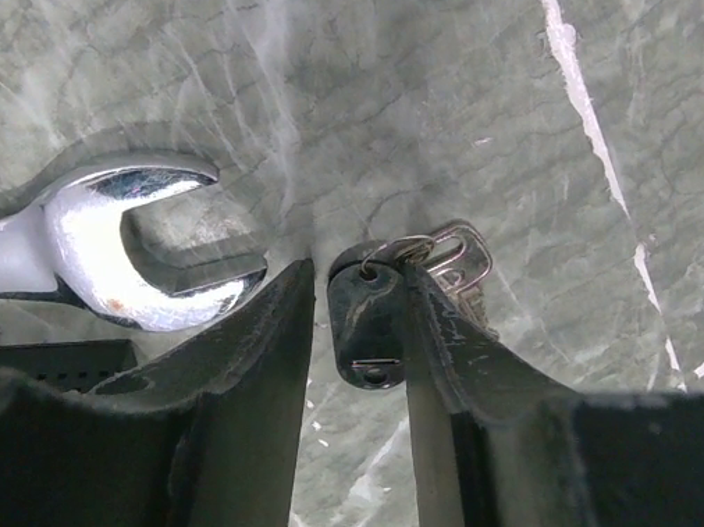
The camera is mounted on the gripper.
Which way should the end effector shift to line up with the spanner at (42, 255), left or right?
left

